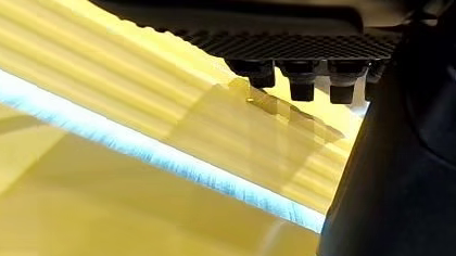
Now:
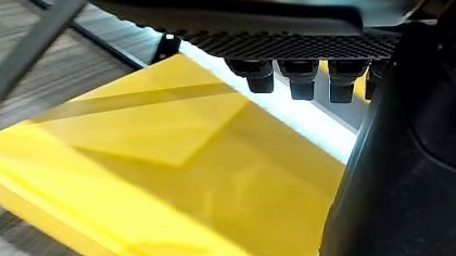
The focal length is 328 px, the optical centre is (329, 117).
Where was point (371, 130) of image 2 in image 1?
on the gripper
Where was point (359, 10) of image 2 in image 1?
on the gripper
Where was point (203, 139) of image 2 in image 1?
[1, 204]
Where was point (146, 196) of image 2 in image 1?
out of view
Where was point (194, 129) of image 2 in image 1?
out of view
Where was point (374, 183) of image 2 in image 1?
on the gripper
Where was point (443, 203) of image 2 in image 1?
on the gripper
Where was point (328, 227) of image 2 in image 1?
on the gripper
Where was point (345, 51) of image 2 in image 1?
on the gripper
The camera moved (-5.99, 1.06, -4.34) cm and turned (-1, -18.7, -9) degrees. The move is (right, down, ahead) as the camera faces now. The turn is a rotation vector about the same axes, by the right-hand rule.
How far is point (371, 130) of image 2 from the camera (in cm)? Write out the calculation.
Same point in image 1: it moves with the camera, so can't triangulate
Estimated depth ≈ 6.8 cm
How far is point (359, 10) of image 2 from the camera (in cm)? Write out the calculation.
Same point in image 1: it moves with the camera, so can't triangulate
Estimated depth ≈ 5.6 cm
